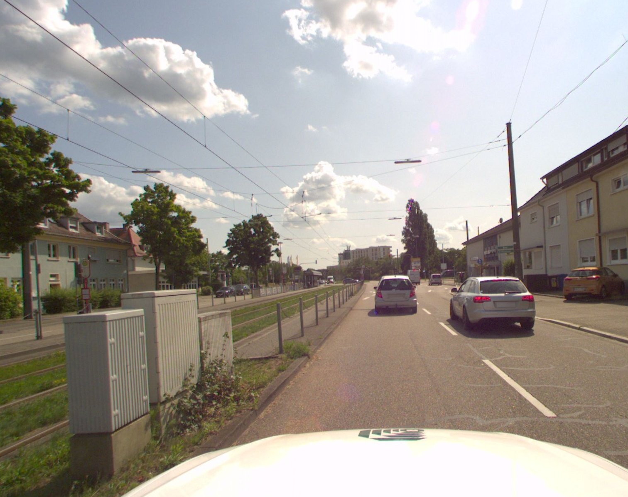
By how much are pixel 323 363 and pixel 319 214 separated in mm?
18973

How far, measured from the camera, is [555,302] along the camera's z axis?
1675 cm

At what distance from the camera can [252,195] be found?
26118 mm

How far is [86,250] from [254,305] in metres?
22.3

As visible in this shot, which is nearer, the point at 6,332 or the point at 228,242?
the point at 6,332

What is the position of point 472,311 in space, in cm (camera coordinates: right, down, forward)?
(406, 159, 964)

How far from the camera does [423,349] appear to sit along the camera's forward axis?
7796 mm

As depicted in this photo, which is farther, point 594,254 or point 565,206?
point 565,206

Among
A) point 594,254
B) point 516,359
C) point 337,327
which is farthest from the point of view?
point 594,254

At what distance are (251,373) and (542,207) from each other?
29.2 metres

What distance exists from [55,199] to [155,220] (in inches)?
716

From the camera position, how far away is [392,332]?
10366 mm

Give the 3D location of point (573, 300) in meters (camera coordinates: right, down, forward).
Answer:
(12.30, 2.38, 17.09)

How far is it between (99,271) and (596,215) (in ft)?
141

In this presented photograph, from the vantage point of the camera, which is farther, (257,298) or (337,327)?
(257,298)

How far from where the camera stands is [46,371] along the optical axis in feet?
27.8

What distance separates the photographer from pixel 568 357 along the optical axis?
6.36m

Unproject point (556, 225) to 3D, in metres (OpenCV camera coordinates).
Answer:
(17.22, -1.68, 26.16)

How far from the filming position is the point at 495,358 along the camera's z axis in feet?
21.6

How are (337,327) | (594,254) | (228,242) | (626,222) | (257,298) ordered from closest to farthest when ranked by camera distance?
1. (337,327)
2. (626,222)
3. (594,254)
4. (257,298)
5. (228,242)

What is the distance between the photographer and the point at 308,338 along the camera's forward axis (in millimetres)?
8762

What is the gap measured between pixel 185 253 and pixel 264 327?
34.3 meters

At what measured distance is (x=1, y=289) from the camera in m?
28.4
